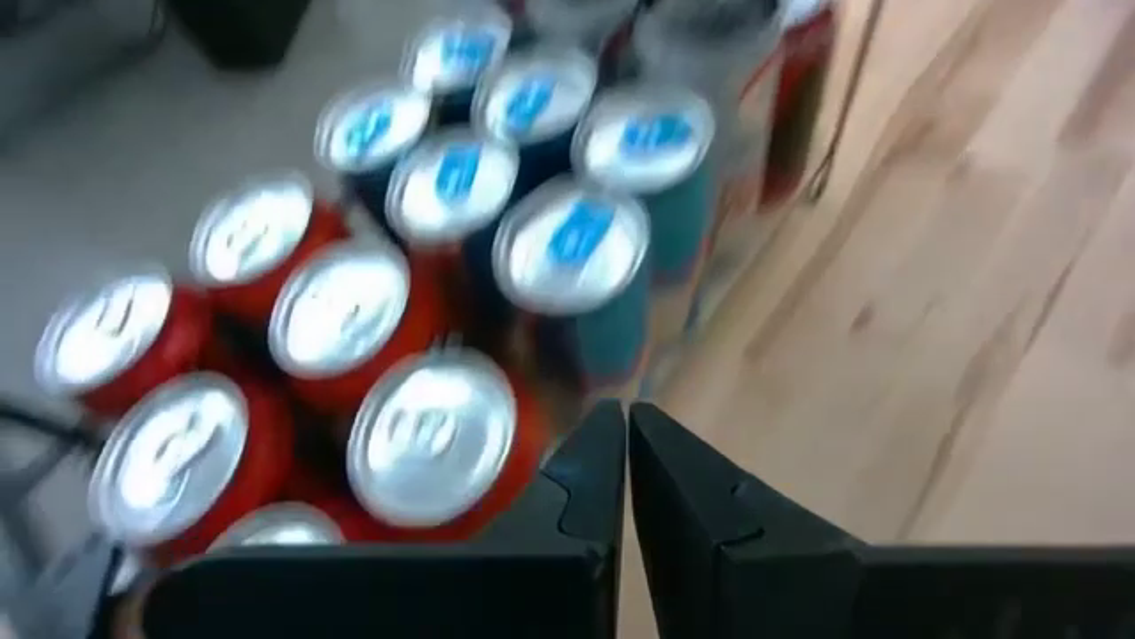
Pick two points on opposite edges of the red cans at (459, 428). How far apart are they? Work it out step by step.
True size ≈ 6.0 cm
Edge pixels: (373, 515), (512, 376)
Size in the image = √((512 − 373)² + (515 − 376)²) = 197 px
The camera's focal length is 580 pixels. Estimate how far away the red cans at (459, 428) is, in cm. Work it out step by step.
Depth = focal length × true size ÷ size in the image = 580 × 6.0 ÷ 197 = 17.7 cm
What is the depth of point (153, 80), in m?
2.174
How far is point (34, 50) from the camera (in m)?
2.292
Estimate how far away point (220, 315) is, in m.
0.245
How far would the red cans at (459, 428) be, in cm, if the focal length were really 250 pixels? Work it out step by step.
Depth = focal length × true size ÷ size in the image = 250 × 6.0 ÷ 197 = 7.6 cm
